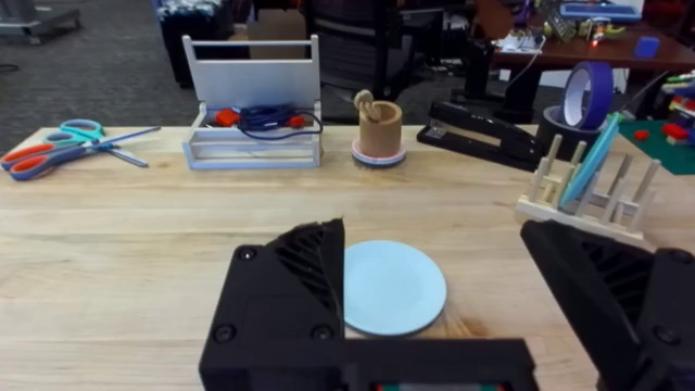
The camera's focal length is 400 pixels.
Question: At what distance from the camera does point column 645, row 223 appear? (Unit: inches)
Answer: 18.0 in

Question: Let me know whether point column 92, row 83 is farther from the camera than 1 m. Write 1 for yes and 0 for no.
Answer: 1

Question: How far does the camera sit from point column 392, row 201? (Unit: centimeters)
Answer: 49.3 cm

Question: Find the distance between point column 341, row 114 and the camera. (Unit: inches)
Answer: 101.8 in

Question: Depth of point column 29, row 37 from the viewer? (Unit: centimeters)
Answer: 425.1 cm

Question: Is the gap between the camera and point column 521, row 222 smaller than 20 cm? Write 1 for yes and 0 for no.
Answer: 0

